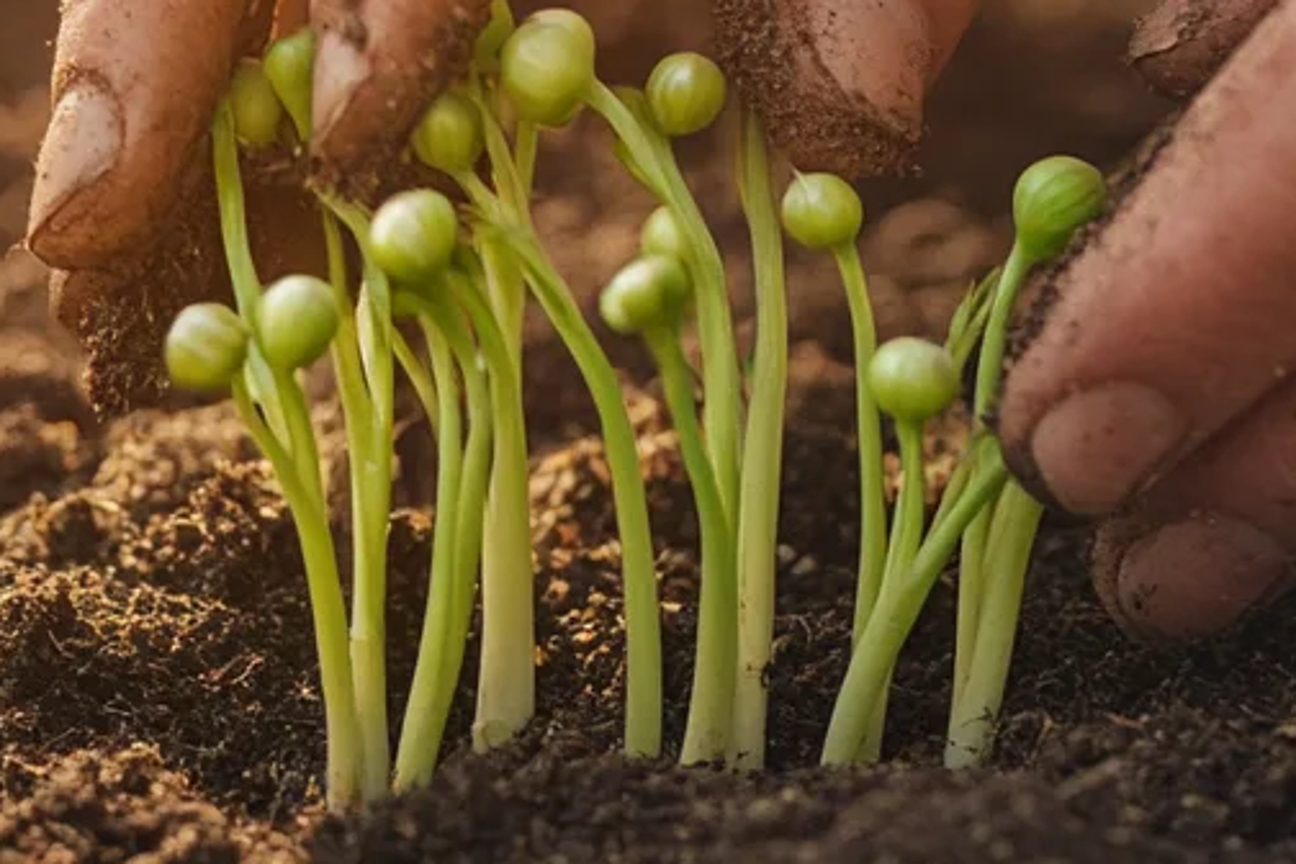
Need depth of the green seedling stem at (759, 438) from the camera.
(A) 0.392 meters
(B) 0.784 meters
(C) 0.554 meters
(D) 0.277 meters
D
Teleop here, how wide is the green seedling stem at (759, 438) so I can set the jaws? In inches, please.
0.1 inches
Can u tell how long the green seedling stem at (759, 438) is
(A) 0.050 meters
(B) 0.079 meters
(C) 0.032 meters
A
